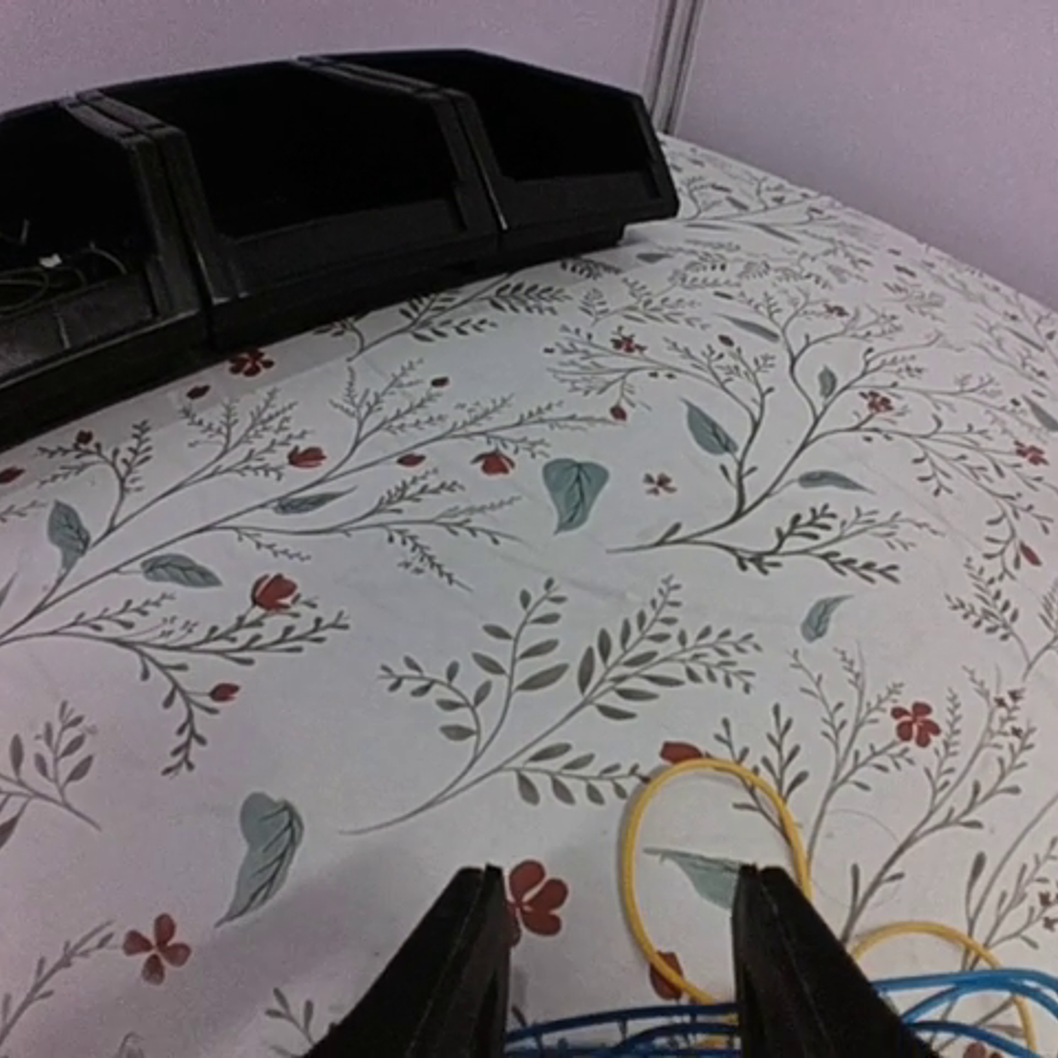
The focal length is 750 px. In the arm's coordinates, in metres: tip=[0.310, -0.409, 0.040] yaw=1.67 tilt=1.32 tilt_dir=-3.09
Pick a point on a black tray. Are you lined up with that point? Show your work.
Black tray: pixel (329, 188)
Where the gripper would land if lowered vertically: (580, 967)
Offset right in the image ≈ -0.144 m
Offset up in the image ≈ 0.314 m
Image right, in the arm's axes = (cos(yaw), sin(yaw)) = (cos(1.67), sin(1.67)) = (-0.099, 0.995)
Image up, in the arm's axes = (-sin(yaw), cos(yaw)) = (-0.995, -0.099)
Move = offset right × image right + offset up × image up = -0.144 × (-0.099, 0.995) + 0.314 × (-0.995, -0.099) = (-0.298, -0.174) m
Goal = tip + move = (0.310, -0.409) + (-0.298, -0.174) = (0.012, -0.583) m
Distance to move = √((-0.298)² + (-0.174)²) = 0.345 m
Lined up (within 0.02 m)? 0.345 ≥ 0.02, so no
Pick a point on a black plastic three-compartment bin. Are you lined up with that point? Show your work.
Black plastic three-compartment bin: pixel (128, 232)
Where the gripper would land if lowered vertically: (580, 967)
Offset right in the image ≈ -0.169 m
Offset up in the image ≈ 0.175 m
Image right, in the arm's axes = (cos(yaw), sin(yaw)) = (cos(1.67), sin(1.67)) = (-0.099, 0.995)
Image up, in the arm's axes = (-sin(yaw), cos(yaw)) = (-0.995, -0.099)
Move = offset right × image right + offset up × image up = -0.169 × (-0.099, 0.995) + 0.175 × (-0.995, -0.099) = (-0.157, -0.185) m
Goal = tip + move = (0.310, -0.409) + (-0.157, -0.185) = (0.153, -0.594) m
Distance to move = √((-0.157)² + (-0.185)²) = 0.243 m
Lined up (within 0.02 m)? 0.243 ≥ 0.02, so no
